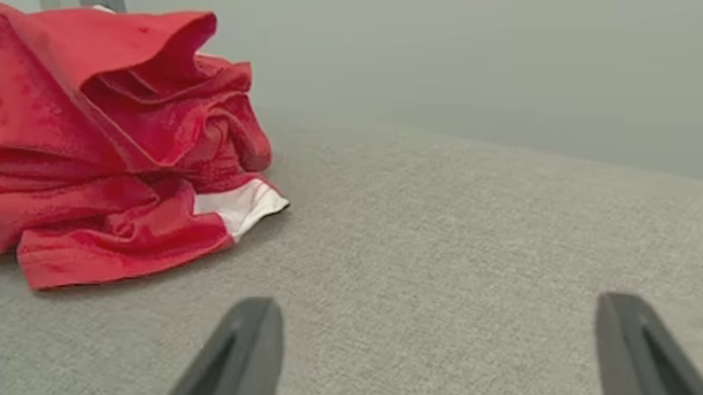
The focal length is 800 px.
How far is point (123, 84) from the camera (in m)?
0.374
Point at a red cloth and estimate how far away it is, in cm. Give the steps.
Position in the image: (62, 131)
Endpoints: (72, 284), (86, 9)
Apparent span = √((86 - 72)² + (284 - 9)²) = 275 px
Actual span ≈ 13.0 cm
Depth = focal length × actual span / apparent span = 800 × 13.0 / 275 = 37.8 cm
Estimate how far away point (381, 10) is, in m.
0.845
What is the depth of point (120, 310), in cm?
36.0
